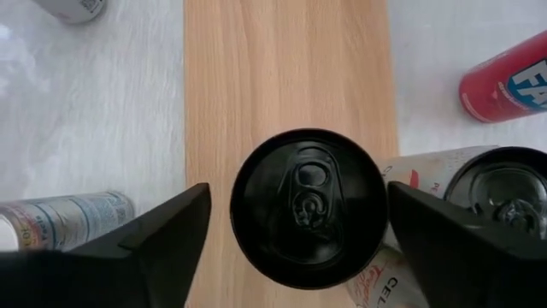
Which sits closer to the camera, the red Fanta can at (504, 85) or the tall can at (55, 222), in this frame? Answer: The tall can
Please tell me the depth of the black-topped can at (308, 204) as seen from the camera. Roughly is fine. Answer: 0.10 m
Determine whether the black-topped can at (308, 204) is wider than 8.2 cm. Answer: No
